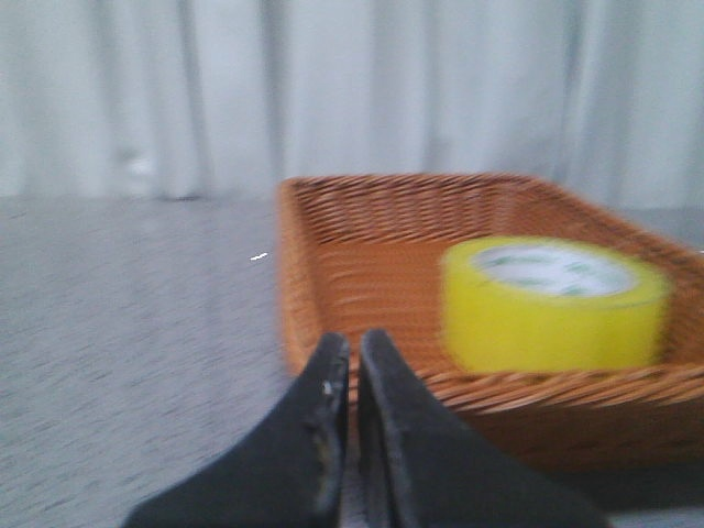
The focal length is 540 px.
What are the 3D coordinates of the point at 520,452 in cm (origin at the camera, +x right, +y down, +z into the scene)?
(6.6, 8.3, 21.4)

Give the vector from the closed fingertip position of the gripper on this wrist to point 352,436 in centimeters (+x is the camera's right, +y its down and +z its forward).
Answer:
(0.0, 4.0, 8.8)

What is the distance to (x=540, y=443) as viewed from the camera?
0.21m

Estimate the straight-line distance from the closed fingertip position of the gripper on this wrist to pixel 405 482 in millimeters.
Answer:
58

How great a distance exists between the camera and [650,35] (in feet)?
2.09

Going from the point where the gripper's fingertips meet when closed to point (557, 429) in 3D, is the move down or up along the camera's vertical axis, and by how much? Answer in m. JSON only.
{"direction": "down", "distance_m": 0.038}

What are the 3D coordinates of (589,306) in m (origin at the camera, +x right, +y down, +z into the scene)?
(0.105, 0.029, 0.243)

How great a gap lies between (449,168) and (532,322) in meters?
0.45

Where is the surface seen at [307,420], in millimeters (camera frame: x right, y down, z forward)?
(-6, 25, 75)

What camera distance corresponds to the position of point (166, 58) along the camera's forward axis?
591 mm

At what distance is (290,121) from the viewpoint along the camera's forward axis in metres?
0.63

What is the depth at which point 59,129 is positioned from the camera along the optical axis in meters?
0.61

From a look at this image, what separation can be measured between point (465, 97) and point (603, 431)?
49.5 cm

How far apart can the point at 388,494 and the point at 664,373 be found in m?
0.17

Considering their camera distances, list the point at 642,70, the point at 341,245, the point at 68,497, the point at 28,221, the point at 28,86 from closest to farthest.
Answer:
the point at 68,497 → the point at 341,245 → the point at 28,221 → the point at 28,86 → the point at 642,70

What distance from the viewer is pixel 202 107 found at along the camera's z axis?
0.61 metres

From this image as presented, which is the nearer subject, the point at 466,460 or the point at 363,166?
the point at 466,460

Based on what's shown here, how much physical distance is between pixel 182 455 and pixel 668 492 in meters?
0.21

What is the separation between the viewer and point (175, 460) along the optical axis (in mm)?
238

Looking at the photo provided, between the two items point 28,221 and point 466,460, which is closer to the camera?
point 466,460

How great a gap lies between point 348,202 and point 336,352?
1.267 ft

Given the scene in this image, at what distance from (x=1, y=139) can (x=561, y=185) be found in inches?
25.73

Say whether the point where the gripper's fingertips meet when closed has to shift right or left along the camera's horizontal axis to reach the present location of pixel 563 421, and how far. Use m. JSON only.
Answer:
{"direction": "right", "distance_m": 0.078}

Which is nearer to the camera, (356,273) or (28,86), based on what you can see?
(356,273)

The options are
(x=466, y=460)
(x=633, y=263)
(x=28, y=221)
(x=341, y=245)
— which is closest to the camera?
(x=466, y=460)

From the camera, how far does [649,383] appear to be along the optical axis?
194 mm

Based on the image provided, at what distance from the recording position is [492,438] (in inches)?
7.97
